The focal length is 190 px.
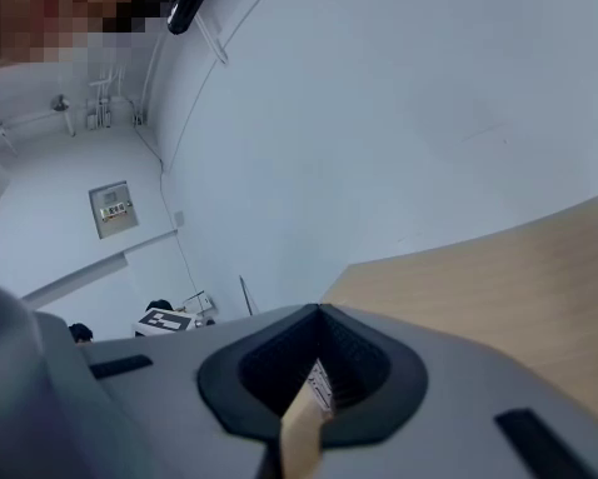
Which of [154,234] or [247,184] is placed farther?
[154,234]

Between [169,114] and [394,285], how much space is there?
7.025 feet

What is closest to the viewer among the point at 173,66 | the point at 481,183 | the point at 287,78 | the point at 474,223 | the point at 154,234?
the point at 481,183

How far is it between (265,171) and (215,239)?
35.55 inches

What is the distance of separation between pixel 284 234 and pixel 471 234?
804mm

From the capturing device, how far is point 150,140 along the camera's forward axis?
1837mm

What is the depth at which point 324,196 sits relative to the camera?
74.4 centimetres

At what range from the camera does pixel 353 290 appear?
23.65 inches

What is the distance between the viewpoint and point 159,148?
1.779 m

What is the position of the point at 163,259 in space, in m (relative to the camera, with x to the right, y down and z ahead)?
(-1.494, 0.247, 1.889)

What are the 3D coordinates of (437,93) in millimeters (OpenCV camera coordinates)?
(382, -402, 355)

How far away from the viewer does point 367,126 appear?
527 mm

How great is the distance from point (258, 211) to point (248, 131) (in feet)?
1.410

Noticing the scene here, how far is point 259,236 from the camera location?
3.702 ft

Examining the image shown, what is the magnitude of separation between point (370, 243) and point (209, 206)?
1.225 meters

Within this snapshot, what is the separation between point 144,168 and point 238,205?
1680 millimetres

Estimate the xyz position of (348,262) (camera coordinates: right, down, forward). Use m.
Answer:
(0.213, 0.100, 0.805)

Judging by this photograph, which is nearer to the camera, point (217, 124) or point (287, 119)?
point (287, 119)

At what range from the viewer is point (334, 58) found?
0.472 meters

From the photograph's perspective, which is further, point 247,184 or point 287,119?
point 247,184

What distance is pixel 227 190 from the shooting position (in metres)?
1.160

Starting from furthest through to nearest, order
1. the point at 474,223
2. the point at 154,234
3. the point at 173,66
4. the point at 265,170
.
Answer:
the point at 154,234
the point at 173,66
the point at 265,170
the point at 474,223

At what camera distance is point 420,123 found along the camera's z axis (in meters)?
0.423
